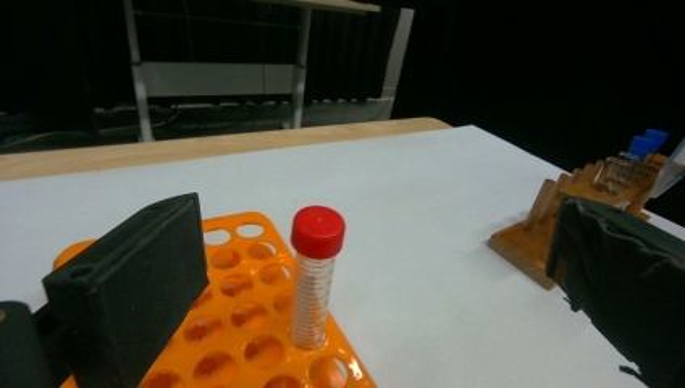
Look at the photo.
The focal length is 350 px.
pixel 175,57 compared to the wooden rack at 524,238, nearer: The wooden rack at 524,238
pixel 215,201 compared to pixel 21,52, nearer: Pixel 215,201
pixel 493,277 compared to pixel 432,107, nearer: Pixel 493,277
